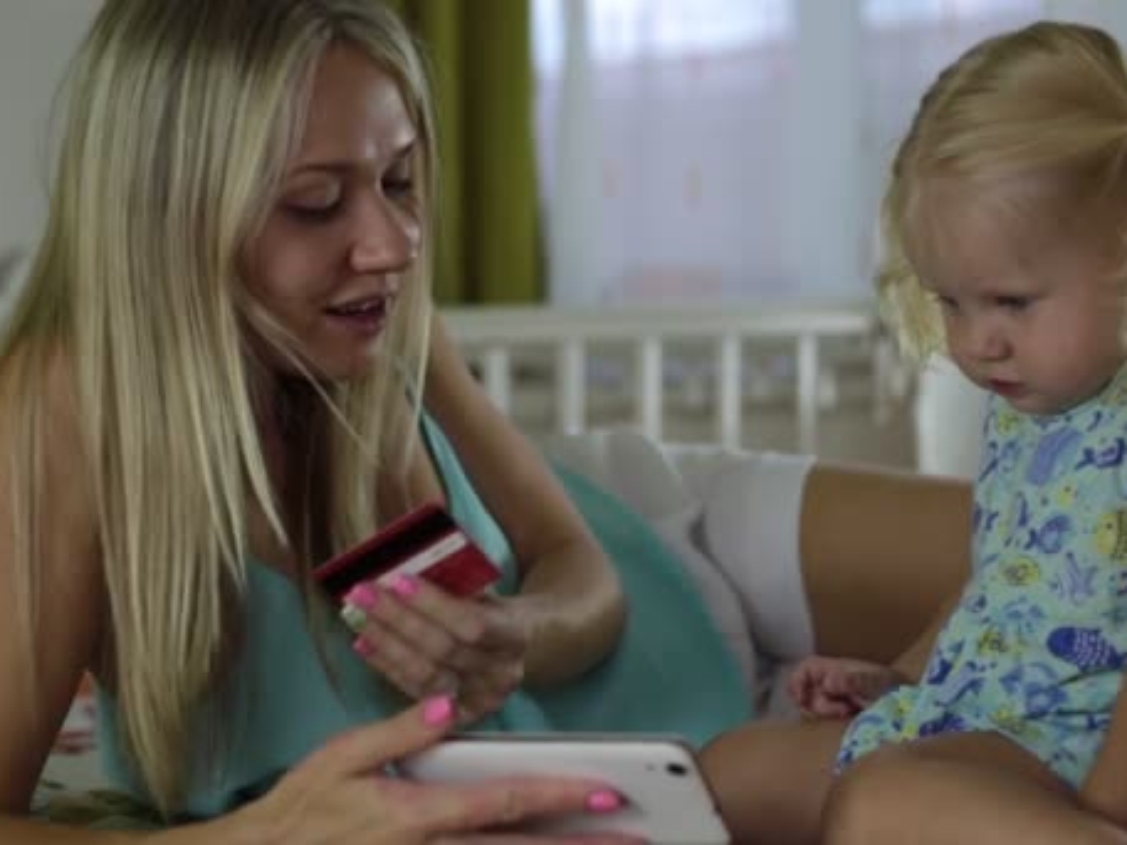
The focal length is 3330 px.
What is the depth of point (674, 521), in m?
2.244
